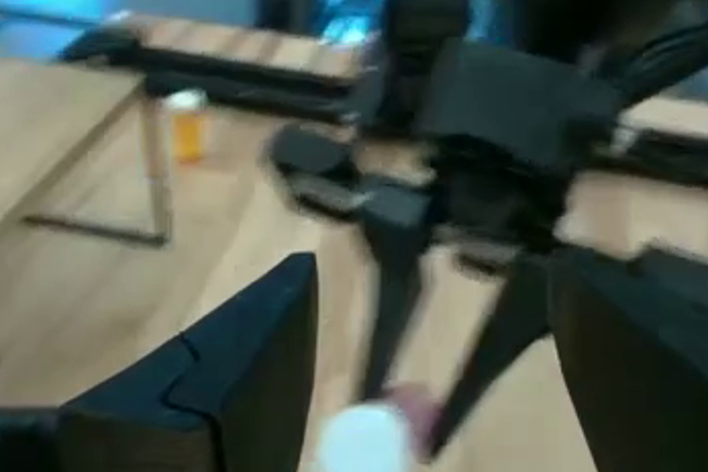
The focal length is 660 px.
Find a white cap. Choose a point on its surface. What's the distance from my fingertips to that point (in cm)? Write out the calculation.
Where the fingertips would meet: at (433, 281), depth ≈ 11.0 cm
White cap: at (362, 452), depth ≈ 18.7 cm
Forward = object depth − fingertip depth = 18.7 − 11.0 = 7.7 cm
Right of the fingertips ≈ -1.3 cm
Down from the fingertips ≈ 6.2 cm
Straight-line distance = √(forward² + right² + down²) = √(7.7² + (-1.3)² + 6.2²) = 10.0 cm
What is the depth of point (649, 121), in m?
0.732
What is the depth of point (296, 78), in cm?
72.0
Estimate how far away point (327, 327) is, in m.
0.465
